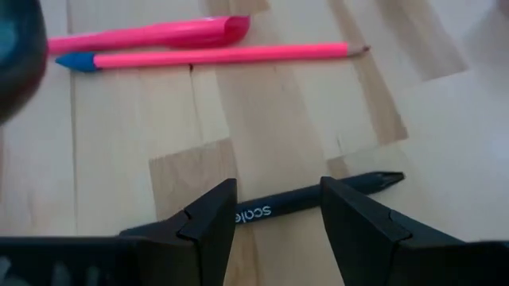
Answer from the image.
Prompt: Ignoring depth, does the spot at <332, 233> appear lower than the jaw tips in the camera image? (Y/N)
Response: Y

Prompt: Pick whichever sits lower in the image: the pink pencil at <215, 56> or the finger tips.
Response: the finger tips

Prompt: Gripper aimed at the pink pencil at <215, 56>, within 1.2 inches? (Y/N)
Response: N

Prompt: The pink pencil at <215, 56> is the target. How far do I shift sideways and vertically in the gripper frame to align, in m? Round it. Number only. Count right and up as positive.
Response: [-0.03, 0.05]

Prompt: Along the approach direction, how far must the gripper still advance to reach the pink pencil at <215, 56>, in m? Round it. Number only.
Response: 0.06

